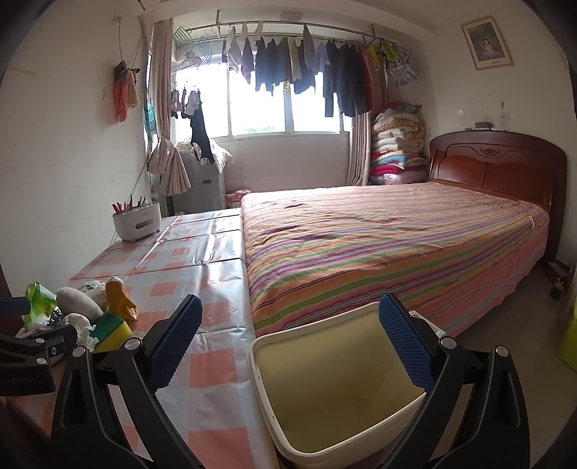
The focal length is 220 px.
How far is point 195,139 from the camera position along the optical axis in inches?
70.26

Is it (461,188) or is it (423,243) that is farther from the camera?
(461,188)

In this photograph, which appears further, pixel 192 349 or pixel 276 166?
pixel 276 166

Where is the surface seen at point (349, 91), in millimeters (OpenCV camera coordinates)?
(703, -1715, 2151)

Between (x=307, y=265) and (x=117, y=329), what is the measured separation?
37.1 cm

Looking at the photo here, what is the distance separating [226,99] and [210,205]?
4.708 ft

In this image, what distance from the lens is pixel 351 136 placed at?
9.100 feet

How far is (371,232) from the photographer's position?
0.603 m

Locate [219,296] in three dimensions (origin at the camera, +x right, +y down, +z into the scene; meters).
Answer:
(-0.122, 0.104, 0.364)

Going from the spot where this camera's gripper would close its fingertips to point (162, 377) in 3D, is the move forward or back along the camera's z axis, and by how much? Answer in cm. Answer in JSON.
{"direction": "back", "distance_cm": 6.9}

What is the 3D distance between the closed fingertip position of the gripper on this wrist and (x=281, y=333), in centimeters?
15.8

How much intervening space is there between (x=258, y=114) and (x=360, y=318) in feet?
9.438

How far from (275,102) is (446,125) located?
2.150 meters

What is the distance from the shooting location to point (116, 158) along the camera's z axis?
1.004 meters

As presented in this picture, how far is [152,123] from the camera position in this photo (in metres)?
1.431

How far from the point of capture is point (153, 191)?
5.409 ft

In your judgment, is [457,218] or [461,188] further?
[461,188]

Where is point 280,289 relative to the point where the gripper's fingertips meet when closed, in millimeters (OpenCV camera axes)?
(-19, 58, 265)

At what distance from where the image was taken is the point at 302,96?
2574 millimetres

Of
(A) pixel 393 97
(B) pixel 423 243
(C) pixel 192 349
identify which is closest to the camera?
(C) pixel 192 349

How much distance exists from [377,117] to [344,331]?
9.807ft

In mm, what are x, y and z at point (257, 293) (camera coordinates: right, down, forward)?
(-62, 108, 407)

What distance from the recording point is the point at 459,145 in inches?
65.19

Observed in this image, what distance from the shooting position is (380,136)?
8.182 feet

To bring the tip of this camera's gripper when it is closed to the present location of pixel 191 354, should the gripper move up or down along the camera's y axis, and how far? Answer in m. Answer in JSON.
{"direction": "down", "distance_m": 0.113}

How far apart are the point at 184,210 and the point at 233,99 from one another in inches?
61.66

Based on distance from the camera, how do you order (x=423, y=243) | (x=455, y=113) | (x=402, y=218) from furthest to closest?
(x=455, y=113) → (x=402, y=218) → (x=423, y=243)
